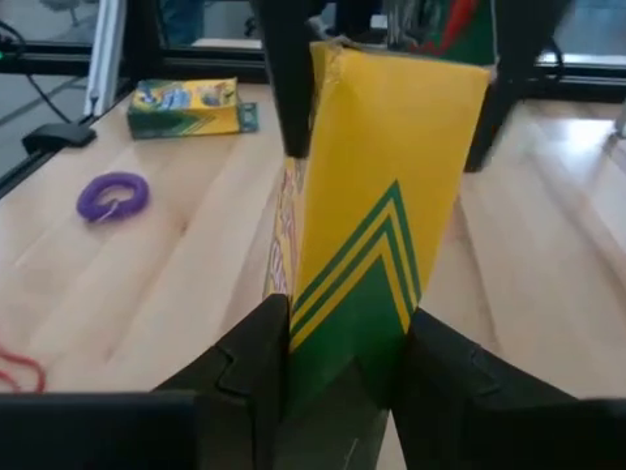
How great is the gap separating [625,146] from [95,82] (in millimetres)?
508

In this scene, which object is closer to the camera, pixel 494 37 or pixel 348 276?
pixel 348 276

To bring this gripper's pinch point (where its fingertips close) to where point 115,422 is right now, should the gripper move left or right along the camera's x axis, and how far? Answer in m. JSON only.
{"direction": "left", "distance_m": 0.023}

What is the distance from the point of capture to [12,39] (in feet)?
1.749

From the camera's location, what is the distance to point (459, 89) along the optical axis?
6.7 cm

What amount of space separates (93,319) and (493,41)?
0.216 m

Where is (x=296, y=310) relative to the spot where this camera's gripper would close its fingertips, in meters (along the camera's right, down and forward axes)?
(-0.010, -0.005, -0.029)

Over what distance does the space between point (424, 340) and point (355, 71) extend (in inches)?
1.90

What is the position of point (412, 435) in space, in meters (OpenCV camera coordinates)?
(0.019, 0.038, 0.081)

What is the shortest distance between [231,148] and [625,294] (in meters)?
0.298

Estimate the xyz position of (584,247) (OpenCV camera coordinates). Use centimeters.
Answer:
(17.2, 0.8, 27.0)

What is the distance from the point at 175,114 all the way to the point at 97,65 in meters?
0.130

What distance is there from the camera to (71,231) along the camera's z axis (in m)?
0.273

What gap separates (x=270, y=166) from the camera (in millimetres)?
343

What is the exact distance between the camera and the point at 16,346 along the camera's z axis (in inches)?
7.95

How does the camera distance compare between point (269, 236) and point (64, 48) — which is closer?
point (269, 236)

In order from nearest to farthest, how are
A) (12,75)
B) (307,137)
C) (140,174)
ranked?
(307,137) → (140,174) → (12,75)

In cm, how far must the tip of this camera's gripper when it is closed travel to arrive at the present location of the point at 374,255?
3.8

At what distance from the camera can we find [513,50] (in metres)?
0.103

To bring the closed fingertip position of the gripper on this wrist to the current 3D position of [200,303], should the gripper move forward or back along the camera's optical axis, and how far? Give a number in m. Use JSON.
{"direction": "forward", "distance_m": 0.118}

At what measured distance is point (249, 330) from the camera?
0.081 metres

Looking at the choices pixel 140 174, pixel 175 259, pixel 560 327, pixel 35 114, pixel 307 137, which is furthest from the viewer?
pixel 35 114

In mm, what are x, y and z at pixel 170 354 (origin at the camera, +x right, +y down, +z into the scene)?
(-69, 58, 202)

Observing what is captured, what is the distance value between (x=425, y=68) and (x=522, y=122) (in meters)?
0.409

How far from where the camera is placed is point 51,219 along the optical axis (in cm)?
28.2

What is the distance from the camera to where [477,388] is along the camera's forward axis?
0.201 feet

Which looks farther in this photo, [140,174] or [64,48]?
[64,48]
